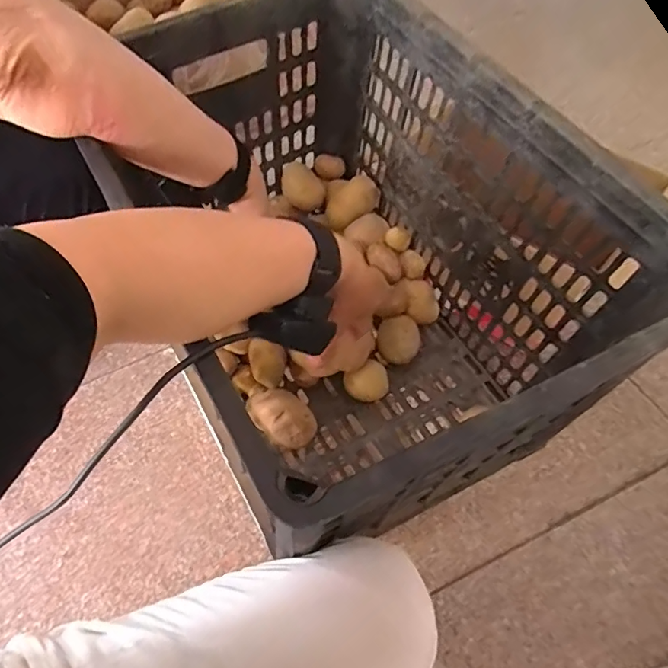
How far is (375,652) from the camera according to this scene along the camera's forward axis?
0.32 metres

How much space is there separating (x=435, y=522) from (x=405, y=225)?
0.46 metres

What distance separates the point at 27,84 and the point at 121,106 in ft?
0.22

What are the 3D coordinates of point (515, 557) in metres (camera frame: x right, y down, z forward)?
(0.276, 0.352, 0.767)

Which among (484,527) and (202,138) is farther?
(484,527)

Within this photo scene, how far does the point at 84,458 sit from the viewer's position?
32.55 inches

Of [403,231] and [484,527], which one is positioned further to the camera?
[484,527]

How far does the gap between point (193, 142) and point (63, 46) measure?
122mm

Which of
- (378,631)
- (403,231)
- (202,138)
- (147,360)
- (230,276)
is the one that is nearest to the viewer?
(230,276)

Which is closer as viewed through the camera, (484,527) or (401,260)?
(401,260)

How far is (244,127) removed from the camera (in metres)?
0.62

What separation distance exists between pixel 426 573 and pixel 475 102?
0.63 metres

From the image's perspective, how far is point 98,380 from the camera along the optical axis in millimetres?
912

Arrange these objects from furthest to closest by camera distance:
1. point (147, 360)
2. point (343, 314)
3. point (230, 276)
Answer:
point (147, 360) > point (343, 314) > point (230, 276)

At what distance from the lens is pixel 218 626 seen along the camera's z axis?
0.32 meters

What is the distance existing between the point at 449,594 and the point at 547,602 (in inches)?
5.55

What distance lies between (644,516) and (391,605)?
66.2cm

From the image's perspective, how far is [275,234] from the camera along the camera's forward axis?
12.70 inches

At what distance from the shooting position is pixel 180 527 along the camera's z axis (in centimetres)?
75.4

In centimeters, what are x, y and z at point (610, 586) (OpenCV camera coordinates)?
(40.5, 38.0, 75.1)

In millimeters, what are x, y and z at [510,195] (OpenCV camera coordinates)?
(156, -122, 492)

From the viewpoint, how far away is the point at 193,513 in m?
0.77

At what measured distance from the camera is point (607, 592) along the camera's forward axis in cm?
74.5
